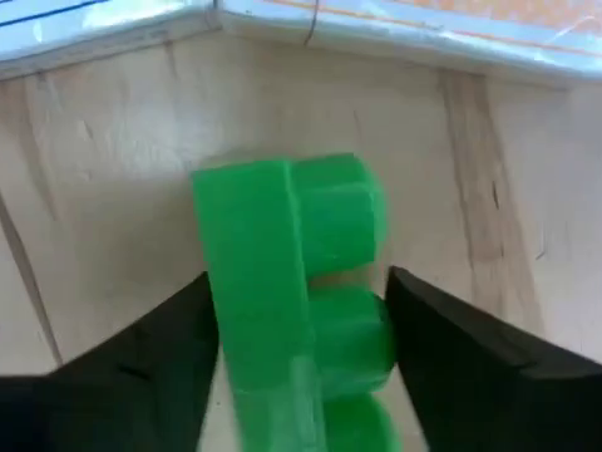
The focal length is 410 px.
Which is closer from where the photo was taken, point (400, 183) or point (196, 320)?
point (196, 320)

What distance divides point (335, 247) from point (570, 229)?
0.076m

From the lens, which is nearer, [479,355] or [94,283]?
[479,355]

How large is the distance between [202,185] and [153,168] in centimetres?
3.5

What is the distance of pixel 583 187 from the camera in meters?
0.119

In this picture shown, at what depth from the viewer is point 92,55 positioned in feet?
0.302

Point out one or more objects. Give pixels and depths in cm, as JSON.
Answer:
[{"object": "green block", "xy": [292, 283], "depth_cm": 8.1}]

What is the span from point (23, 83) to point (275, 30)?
65 millimetres

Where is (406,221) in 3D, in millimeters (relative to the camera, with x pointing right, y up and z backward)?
(29, 1, -116)

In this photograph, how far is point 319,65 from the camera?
0.337 ft

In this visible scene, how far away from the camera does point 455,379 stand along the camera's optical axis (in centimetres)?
7.4

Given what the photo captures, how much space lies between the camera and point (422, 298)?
0.284 ft

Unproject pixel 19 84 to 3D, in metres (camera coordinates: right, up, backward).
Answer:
(-0.071, 0.035, -0.096)

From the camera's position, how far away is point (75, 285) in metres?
0.110

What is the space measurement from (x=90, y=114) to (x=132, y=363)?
7.0 centimetres

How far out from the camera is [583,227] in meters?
0.122

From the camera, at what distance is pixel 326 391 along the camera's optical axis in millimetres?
92
